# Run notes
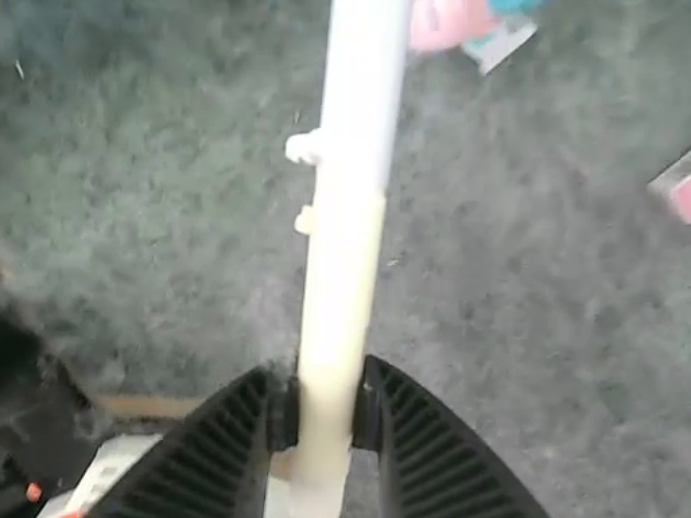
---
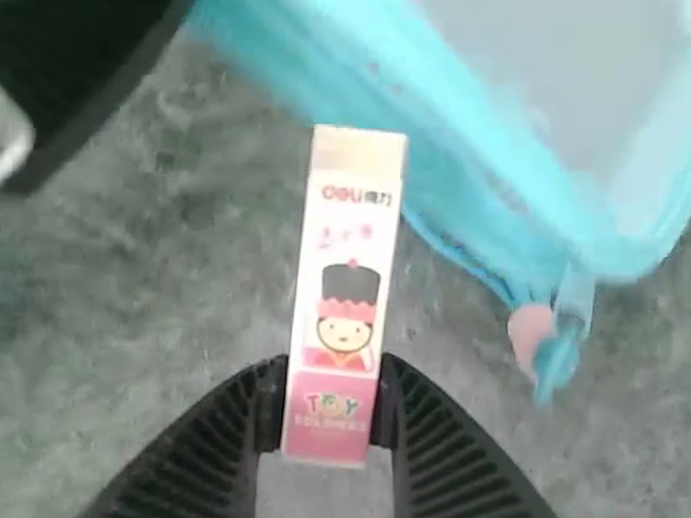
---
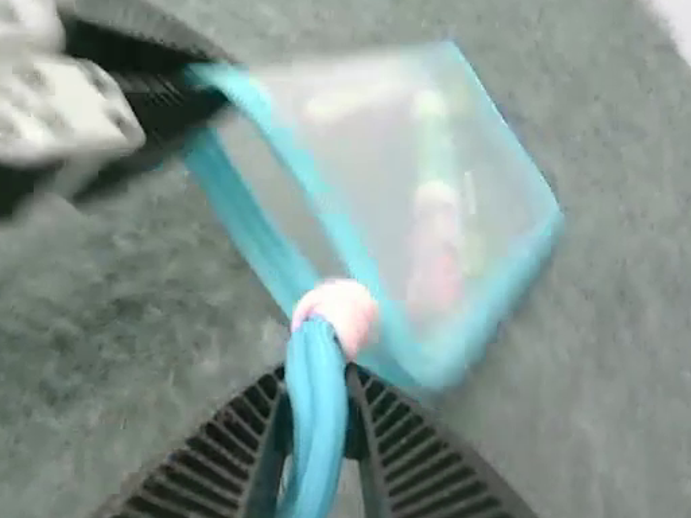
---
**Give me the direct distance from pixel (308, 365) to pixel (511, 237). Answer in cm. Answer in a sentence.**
The Euclidean distance from pixel (308, 365) to pixel (511, 237) measures 21.8 cm.

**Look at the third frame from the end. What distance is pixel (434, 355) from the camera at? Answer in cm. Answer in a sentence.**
The camera sees pixel (434, 355) at a depth of 23.6 cm.

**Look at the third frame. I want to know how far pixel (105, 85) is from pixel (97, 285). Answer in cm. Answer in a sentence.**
The straight-line distance between pixel (105, 85) and pixel (97, 285) is 13.9 cm.

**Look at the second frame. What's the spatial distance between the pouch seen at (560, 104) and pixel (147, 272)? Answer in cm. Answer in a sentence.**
The actual distance between the pouch seen at (560, 104) and pixel (147, 272) is close to 14.8 cm.

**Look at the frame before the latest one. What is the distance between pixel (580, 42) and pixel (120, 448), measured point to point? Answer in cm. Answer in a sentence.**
The segment joining pixel (580, 42) and pixel (120, 448) has a length of 21.0 cm.

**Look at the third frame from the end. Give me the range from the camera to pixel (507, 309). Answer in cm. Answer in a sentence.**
Pixel (507, 309) is at a depth of 23.3 cm.

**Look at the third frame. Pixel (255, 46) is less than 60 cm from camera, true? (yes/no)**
yes

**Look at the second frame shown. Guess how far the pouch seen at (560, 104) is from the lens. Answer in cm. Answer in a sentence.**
The pouch seen at (560, 104) is at a depth of 19.9 cm.

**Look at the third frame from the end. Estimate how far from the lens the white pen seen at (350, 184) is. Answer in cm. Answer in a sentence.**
The white pen seen at (350, 184) has a depth from the camera of 10.4 cm.

